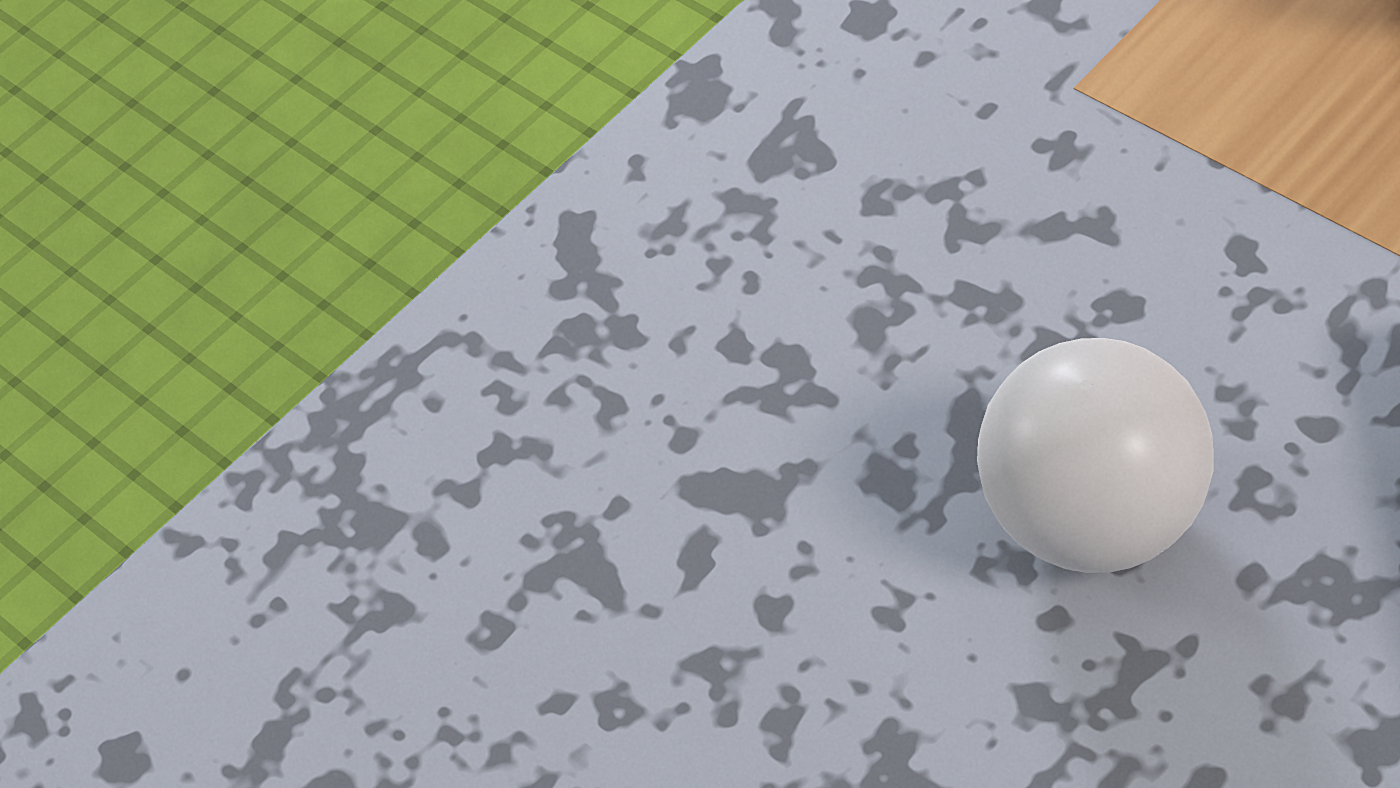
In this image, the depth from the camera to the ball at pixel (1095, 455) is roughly 50 cm.
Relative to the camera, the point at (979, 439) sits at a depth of 52 cm.
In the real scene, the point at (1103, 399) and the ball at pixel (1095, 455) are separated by 1 cm, point to point.
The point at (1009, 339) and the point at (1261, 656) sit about 8 cm from each other.
